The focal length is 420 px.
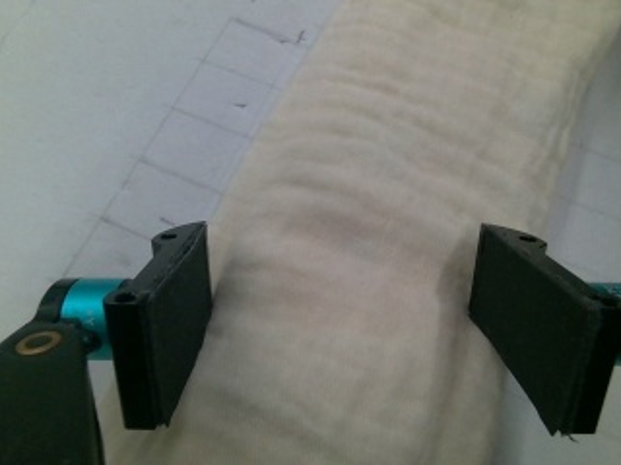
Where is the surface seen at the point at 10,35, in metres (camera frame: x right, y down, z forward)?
(-0.096, -0.063, 0.131)

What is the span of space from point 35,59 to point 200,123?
5.7 centimetres

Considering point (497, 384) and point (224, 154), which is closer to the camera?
point (497, 384)

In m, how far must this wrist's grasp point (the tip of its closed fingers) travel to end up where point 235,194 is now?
0.034

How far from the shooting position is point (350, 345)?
8.9 cm

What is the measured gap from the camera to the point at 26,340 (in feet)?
0.200

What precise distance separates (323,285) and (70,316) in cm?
4.9

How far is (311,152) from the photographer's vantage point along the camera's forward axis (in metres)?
0.117

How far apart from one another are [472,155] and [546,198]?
25 millimetres

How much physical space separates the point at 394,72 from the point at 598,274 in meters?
0.083

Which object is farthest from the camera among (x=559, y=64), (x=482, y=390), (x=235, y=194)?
(x=559, y=64)

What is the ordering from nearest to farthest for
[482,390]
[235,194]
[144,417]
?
[144,417]
[482,390]
[235,194]

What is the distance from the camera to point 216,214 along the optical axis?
0.113 m

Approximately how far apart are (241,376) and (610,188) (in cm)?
12.2

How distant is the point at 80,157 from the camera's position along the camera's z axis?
0.118 metres

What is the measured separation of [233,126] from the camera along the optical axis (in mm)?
126

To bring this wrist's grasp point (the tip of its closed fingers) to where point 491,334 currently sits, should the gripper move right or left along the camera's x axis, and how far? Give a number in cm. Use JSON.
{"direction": "right", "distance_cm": 3.1}

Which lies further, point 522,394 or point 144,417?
point 522,394

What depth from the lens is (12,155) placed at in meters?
0.117

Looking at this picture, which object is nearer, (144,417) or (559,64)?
(144,417)

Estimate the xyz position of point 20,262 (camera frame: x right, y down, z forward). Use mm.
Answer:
(-75, 8, 107)

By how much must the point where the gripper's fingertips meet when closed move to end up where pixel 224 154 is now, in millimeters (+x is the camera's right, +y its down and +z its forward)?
(-32, -30, 9)

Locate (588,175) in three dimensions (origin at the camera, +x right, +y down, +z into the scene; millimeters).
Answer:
(86, -18, 131)

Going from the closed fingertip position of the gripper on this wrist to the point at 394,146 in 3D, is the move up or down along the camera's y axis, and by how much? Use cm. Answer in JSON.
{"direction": "up", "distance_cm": 3.0}

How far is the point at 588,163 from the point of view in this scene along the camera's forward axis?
0.133m

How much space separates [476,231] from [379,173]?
0.089 ft

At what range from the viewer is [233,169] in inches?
4.77
